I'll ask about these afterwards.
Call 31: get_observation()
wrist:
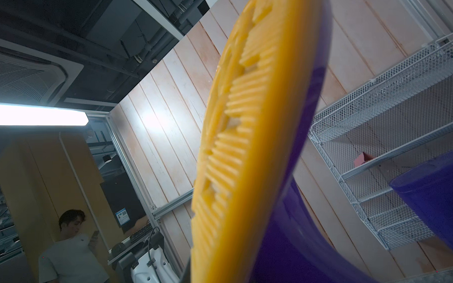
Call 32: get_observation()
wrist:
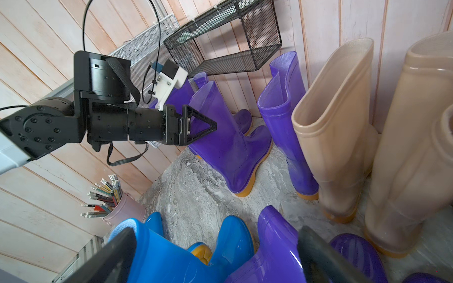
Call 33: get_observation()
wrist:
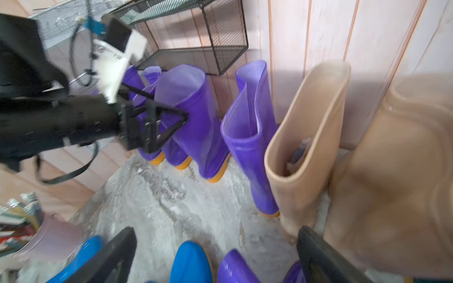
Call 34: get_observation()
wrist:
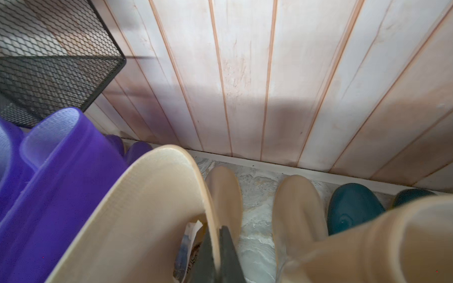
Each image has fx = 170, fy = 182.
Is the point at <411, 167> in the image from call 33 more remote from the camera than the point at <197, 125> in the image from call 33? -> no
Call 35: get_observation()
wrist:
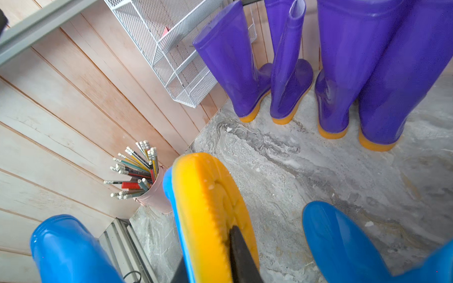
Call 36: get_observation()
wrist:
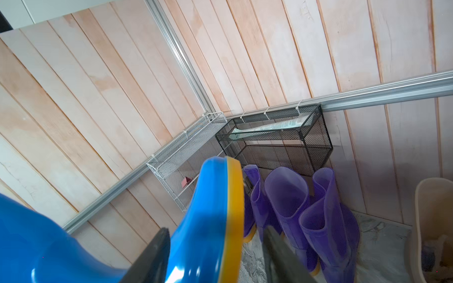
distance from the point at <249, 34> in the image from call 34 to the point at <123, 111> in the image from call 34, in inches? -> 15.2 inches
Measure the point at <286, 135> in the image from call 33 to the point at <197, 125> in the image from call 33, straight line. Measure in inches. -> 6.8 inches
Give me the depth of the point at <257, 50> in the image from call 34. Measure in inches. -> 9.1 inches
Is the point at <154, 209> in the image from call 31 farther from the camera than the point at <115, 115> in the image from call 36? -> yes
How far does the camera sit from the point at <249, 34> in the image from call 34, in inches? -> 8.6 inches
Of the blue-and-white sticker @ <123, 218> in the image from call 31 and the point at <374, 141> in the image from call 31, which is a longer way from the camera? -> the blue-and-white sticker @ <123, 218> in the image from call 31
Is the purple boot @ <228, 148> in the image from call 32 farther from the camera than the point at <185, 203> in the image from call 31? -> no
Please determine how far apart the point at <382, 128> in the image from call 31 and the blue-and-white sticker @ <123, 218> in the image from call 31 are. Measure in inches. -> 39.1 inches
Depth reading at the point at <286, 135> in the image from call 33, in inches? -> 7.6 inches
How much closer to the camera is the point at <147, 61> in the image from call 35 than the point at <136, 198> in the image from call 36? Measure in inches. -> 7.0 inches
